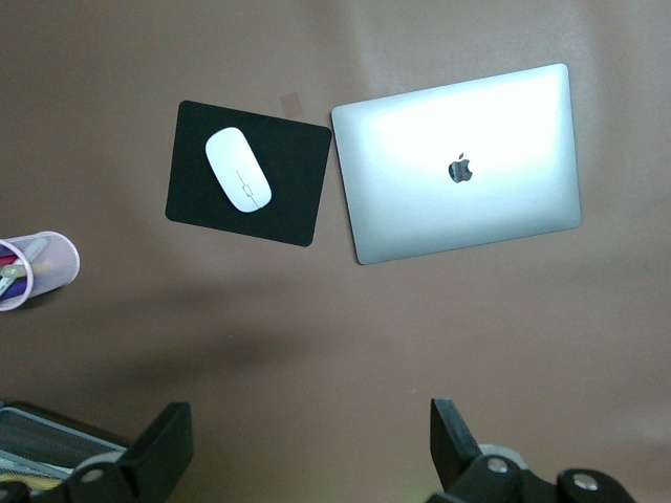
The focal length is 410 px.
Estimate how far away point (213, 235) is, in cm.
56.2
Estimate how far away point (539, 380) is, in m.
0.58
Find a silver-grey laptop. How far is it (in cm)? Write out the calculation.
Location: (462, 165)
Opposite edges: (345, 185), (574, 144)
Apparent size = sqrt((574 - 345)^2 + (185 - 144)^2) = 233 px
Real size ≈ 30.0 cm
Distance = focal length * real size / apparent size = 410 * 30.0 / 233 = 52.8 cm
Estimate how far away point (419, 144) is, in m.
0.53
